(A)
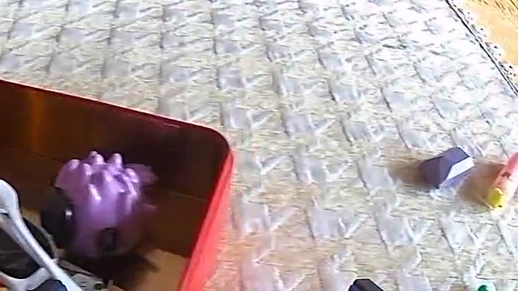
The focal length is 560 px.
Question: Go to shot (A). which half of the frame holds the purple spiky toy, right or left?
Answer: left

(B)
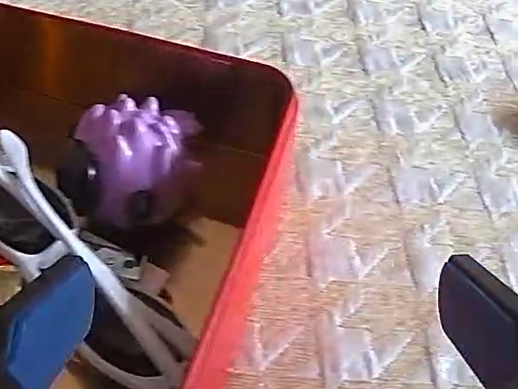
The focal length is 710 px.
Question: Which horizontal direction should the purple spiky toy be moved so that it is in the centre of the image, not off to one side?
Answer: right

